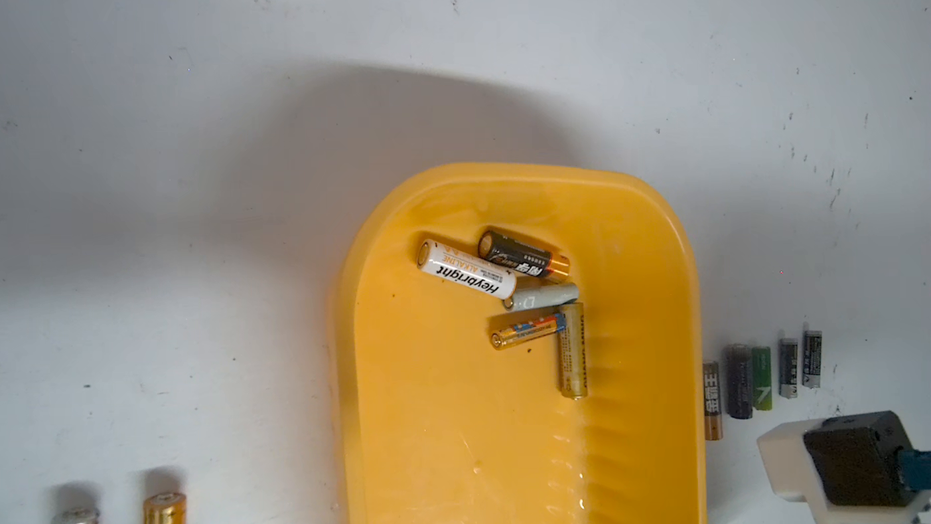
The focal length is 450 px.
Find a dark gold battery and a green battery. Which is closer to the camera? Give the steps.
Dark gold battery: pixel (164, 507), depth ~ 16.0 cm
Green battery: pixel (762, 355), depth ~ 32.3 cm
Comparison: 16.0 < 32.3
Answer: dark gold battery
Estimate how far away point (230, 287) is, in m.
0.18
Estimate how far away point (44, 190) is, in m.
0.15
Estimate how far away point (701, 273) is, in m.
0.30
